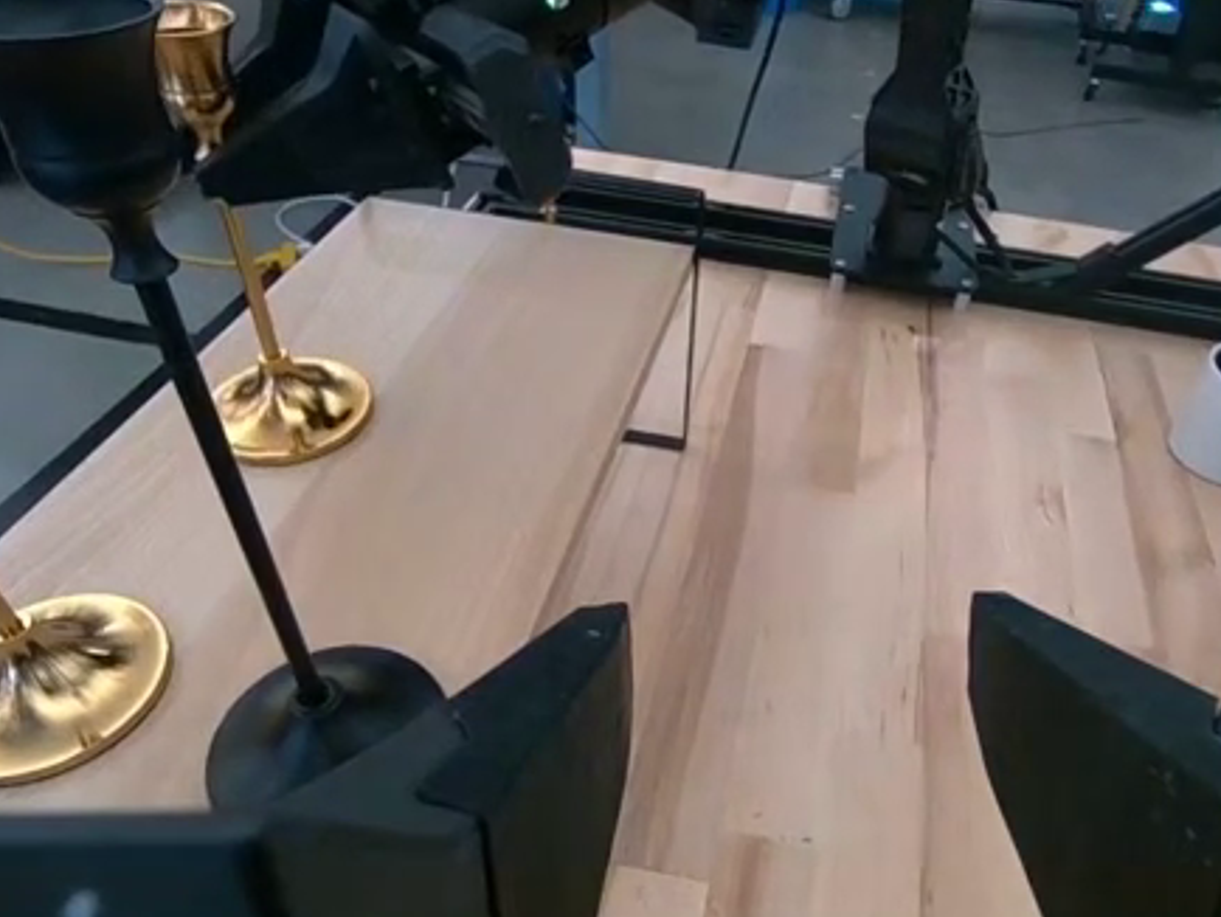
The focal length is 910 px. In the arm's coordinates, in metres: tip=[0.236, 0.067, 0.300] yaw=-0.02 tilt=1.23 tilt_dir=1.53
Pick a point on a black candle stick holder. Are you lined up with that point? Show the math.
Black candle stick holder: at (52, 37)
Where the gripper would land if lowered straight down: below the picture
Offset right in the picture ≈ -0.115 m
Offset up in the picture ≈ 0.077 m
Picture right, in the arm's axes = (cos(yaw), sin(yaw)) = (cos(-0.02), sin(-0.02)) = (1.000, -0.020)
Picture up, in the arm's axes = (-sin(yaw), cos(yaw)) = (0.020, 1.000)
Move = offset right × picture right + offset up × picture up = -0.115 × (1.000, -0.020) + 0.077 × (0.020, 1.000) = (-0.113, 0.079) m
New position = tip + move = (0.236, 0.067) + (-0.113, 0.079) = (0.123, 0.146) m
Distance to move = √((-0.113)² + 0.079²) = 0.138 m
Lined up (within 0.02 m)? 0.138 ≥ 0.02, so no
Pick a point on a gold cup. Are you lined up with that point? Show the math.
Gold cup: at (296, 403)
Where the gripper would land if lowered straight down: below the picture
Offset right in the picture ≈ -0.178 m
Offset up in the picture ≈ 0.234 m
Picture right, in the arm's axes = (cos(yaw), sin(yaw)) = (cos(-0.02), sin(-0.02)) = (1.000, -0.020)
Picture up, in the arm's axes = (-sin(yaw), cos(yaw)) = (0.020, 1.000)
Move = offset right × picture right + offset up × picture up = -0.178 × (1.000, -0.020) + 0.234 × (0.020, 1.000) = (-0.173, 0.238) m
New position = tip + move = (0.236, 0.067) + (-0.173, 0.238) = (0.063, 0.305) m
Distance to move = √((-0.173)² + 0.238²) = 0.294 m
Lined up (within 0.02 m)? 0.294 ≥ 0.02, so no
